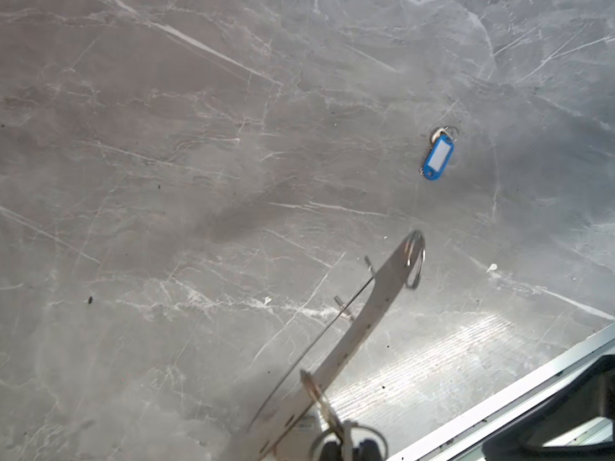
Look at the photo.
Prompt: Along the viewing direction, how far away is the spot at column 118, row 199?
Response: 14.9 in

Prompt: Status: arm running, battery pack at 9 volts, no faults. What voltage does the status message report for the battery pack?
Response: The battery pack is reported at 9 volts.

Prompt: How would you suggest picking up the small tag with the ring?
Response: Gently pinch its sides.

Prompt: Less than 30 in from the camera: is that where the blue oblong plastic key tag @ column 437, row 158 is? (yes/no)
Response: yes

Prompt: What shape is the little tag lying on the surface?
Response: It is oblong with rounded ends.

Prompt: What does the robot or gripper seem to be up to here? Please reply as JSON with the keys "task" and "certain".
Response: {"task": "possibly reaching for the small tag with a ring", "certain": false}

